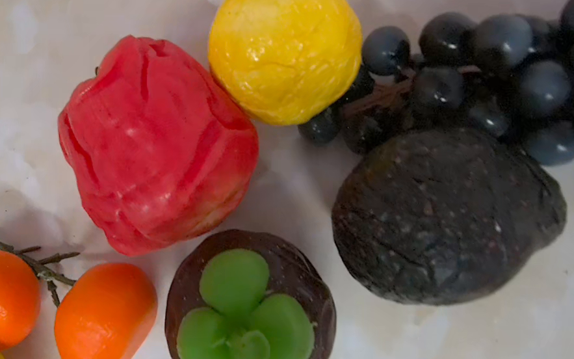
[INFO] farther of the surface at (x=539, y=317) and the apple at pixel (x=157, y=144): The surface at (x=539, y=317).
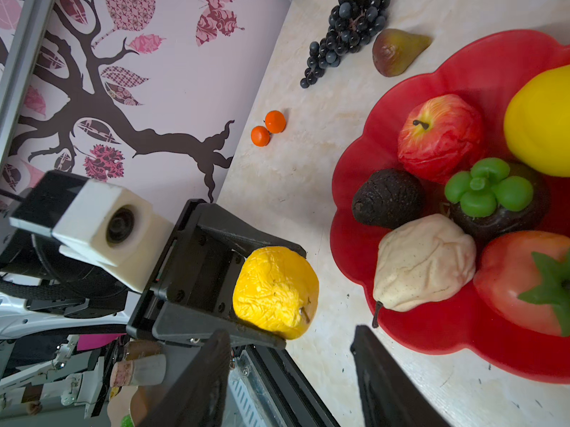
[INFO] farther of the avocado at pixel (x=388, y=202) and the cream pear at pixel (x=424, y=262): The avocado.
